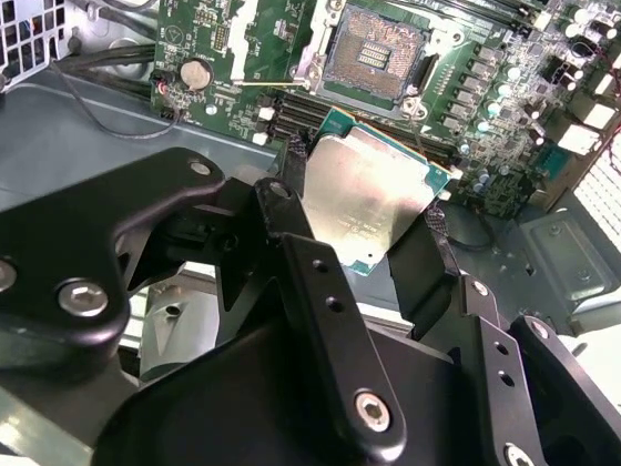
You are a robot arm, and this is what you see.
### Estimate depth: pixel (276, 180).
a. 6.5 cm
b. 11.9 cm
b.

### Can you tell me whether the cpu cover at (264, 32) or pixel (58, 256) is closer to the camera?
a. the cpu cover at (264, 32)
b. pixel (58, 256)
b.

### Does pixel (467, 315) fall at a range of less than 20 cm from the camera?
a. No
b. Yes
b.

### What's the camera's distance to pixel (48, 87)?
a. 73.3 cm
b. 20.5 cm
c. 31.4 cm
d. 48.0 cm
c.

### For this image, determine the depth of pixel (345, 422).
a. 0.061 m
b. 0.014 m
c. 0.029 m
a.

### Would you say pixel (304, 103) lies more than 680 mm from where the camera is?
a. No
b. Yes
a.

